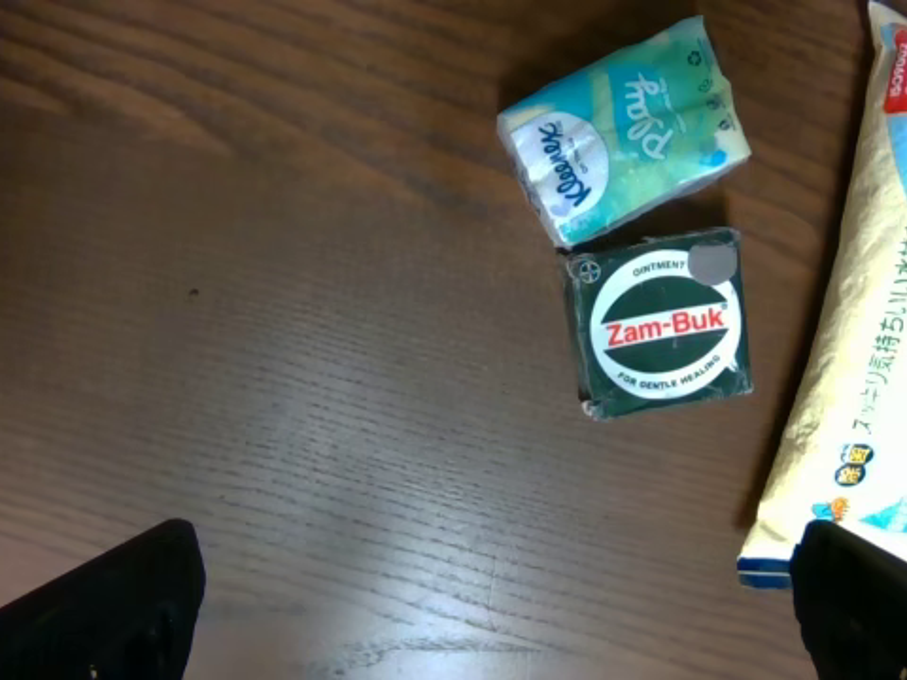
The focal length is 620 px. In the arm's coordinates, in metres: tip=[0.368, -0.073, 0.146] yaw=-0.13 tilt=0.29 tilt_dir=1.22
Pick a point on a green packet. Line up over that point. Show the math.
Green packet: at (624, 138)
Spot straight below the gripper: (465, 357)
Offset right in the image ≈ 0.051 m
Offset up in the image ≈ 0.081 m
Image right, in the arm's axes = (cos(yaw), sin(yaw)) = (cos(-0.13), sin(-0.13)) = (0.992, -0.130)
Image up, in the arm's axes = (-sin(yaw), cos(yaw)) = (0.130, 0.992)
Move = offset right × image right + offset up × image up = 0.051 × (0.992, -0.130) + 0.081 × (0.130, 0.992) = (0.061, 0.074) m
Goal = tip + move = (0.368, -0.073) + (0.061, 0.074) = (0.429, 0.001) m
Length of the move = √(0.061² + 0.074²) = 0.096 m
Lined up to begin with (within 0.02 m)? 0.096 ≥ 0.02, so no
